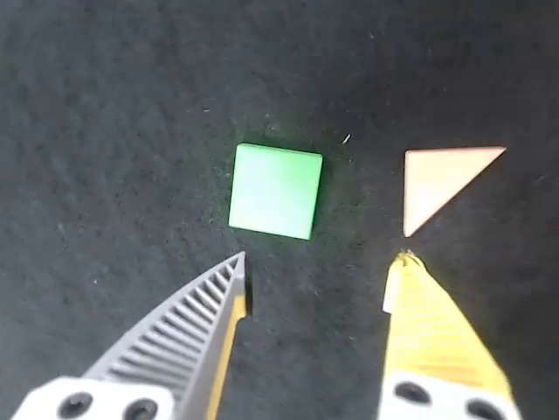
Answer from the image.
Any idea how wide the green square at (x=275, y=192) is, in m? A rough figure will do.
Roughly 0.04 m.
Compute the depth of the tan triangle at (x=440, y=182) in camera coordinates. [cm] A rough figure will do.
Roughly 16 cm.
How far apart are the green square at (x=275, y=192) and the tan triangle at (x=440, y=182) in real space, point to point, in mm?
Roughly 66 mm.
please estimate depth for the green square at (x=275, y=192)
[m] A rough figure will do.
Roughly 0.16 m.
